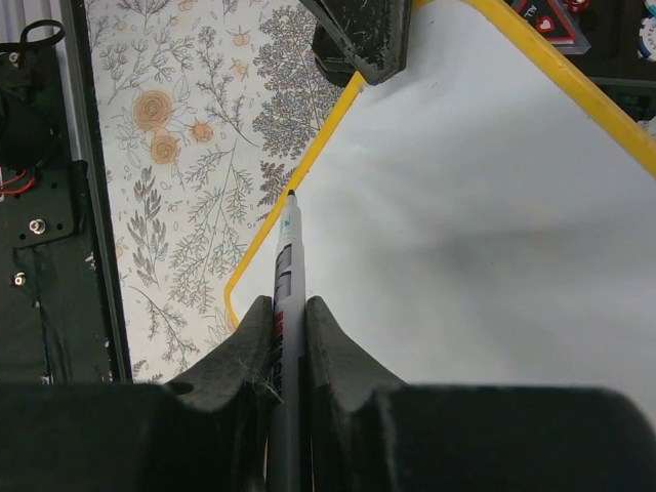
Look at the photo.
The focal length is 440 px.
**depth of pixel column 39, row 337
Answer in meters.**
roughly 0.385m

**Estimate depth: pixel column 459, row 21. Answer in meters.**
roughly 0.150m

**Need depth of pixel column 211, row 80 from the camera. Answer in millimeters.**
roughly 403mm

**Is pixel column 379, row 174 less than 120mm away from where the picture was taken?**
nope

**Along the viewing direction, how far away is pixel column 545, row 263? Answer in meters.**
roughly 0.166m

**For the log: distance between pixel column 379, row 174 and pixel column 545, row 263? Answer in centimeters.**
roughly 7.4cm

